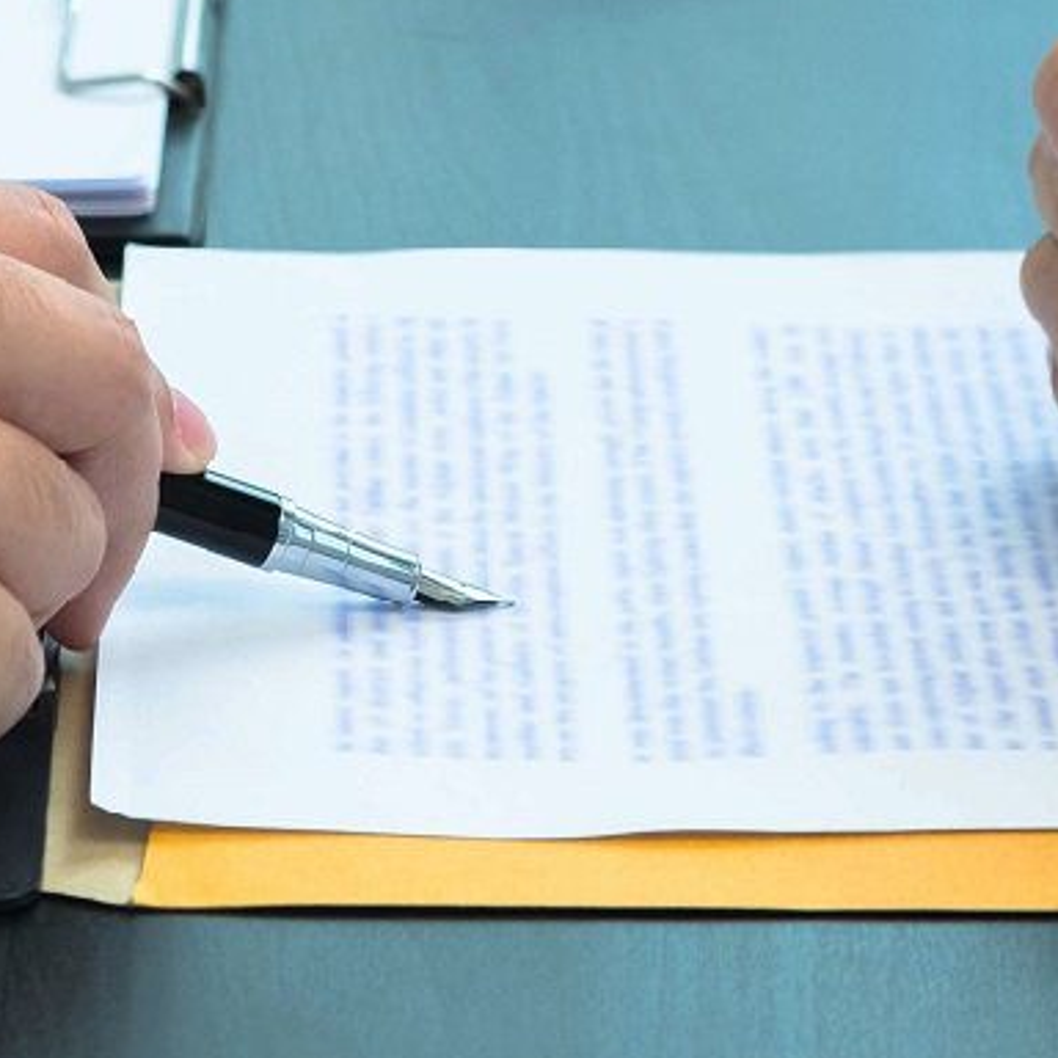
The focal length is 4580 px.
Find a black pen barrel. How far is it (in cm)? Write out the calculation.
Position in the image: (219, 516)
Opposite edges: (161, 497), (279, 535)
Size in the image = √((279 − 161)² + (535 − 497)²) = 124 px
Physical size ≈ 1.9 cm
Distance from the camera = focal length × physical size ÷ size in the image = 4580 × 1.9 ÷ 124 = 70.2 cm
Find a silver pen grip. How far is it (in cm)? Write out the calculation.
Position in the image: (343, 557)
Opposite edges: (276, 535), (417, 582)
Size in the image = √((417 − 276)² + (582 − 535)²) = 149 px
Physical size ≈ 2.3 cm
Distance from the camera = focal length × physical size ÷ size in the image = 4580 × 2.3 ÷ 149 = 70.7 cm
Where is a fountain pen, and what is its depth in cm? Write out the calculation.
Position in the image: (301, 544)
Opposite edges: (161, 497), (511, 604)
Size in the image = √((511 − 161)² + (604 − 497)²) = 366 px
Physical size ≈ 5.7 cm
Distance from the camera = focal length × physical size ÷ size in the image = 4580 × 5.7 ÷ 366 = 71.3 cm
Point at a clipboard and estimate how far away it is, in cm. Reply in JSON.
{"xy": [183, 53], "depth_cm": 88.1}
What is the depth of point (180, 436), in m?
0.714
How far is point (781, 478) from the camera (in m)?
0.757
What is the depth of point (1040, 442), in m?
0.779
